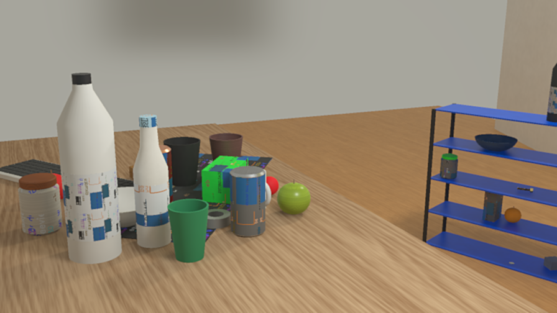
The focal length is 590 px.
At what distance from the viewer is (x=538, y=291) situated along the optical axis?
2.608 m

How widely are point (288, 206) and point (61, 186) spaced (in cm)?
49.2

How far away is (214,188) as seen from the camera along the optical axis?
126.8cm

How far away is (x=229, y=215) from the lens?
1147 millimetres

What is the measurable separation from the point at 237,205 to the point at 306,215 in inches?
7.32

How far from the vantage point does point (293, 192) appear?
3.885ft

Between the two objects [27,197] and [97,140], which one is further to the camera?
[27,197]

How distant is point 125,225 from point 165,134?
33.30 inches

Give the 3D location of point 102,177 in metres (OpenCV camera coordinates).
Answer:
(-0.286, 0.034, 0.958)

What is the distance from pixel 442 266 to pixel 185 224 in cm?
43.0

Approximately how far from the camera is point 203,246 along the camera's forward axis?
99.9 centimetres

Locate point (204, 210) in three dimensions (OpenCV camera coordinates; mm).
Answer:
(-121, 89, 974)

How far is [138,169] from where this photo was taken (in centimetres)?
101.3

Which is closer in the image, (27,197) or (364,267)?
(364,267)

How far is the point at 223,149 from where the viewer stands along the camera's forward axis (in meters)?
1.417

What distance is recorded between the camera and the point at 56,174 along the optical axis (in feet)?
4.196

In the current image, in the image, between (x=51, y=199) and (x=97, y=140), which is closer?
(x=97, y=140)

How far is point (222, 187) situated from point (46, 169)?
1.633ft

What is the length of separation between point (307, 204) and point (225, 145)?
0.310 meters

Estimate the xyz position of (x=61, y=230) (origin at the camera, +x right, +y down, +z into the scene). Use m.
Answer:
(-0.415, 0.141, 1.128)

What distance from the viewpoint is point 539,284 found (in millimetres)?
2671
